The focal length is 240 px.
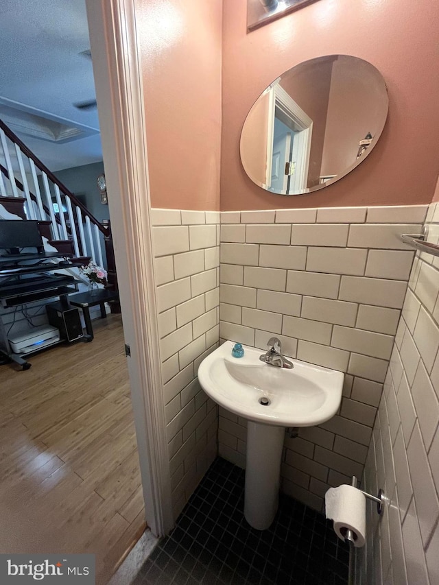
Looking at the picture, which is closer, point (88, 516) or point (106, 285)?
point (88, 516)

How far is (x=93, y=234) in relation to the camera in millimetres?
3443

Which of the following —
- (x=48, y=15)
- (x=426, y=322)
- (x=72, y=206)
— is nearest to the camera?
(x=426, y=322)

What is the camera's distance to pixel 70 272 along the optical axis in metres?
3.04

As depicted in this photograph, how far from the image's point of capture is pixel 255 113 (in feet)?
3.00

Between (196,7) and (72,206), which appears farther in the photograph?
(72,206)

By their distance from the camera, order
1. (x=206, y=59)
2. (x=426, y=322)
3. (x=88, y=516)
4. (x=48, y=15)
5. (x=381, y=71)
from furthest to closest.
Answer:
(x=48, y=15), (x=88, y=516), (x=206, y=59), (x=381, y=71), (x=426, y=322)

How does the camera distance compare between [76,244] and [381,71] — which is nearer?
[381,71]

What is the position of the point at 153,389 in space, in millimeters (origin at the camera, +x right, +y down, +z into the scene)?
(-240, 353, 858)

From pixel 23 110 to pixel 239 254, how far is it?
11.2 feet

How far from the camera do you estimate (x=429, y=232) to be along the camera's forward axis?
0.66m

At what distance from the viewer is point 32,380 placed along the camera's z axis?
6.79ft

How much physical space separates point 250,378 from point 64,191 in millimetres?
3268

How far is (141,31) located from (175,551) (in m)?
1.85

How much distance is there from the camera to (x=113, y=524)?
3.66ft

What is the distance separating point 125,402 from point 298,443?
1.33 metres

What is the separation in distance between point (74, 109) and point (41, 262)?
1726 mm

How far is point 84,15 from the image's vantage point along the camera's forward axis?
150 centimetres

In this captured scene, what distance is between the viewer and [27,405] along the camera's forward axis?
1.80 metres

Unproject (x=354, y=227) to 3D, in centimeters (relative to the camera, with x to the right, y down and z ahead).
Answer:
(46, -22, 81)

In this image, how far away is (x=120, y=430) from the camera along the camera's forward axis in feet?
5.28

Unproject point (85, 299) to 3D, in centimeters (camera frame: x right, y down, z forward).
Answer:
(-159, 8, 280)

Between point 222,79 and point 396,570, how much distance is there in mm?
1547
